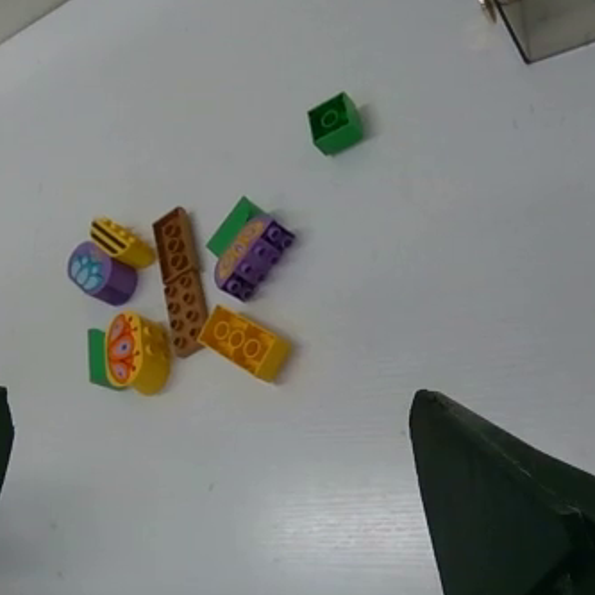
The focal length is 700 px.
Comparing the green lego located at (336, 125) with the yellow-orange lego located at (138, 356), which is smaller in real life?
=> green lego
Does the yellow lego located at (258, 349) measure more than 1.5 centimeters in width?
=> Yes.
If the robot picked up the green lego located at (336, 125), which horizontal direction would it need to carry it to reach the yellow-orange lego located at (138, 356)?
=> left
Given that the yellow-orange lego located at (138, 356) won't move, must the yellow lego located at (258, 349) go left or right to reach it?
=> left
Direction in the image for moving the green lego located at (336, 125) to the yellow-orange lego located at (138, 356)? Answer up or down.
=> down
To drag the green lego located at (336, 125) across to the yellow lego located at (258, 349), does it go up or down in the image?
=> down
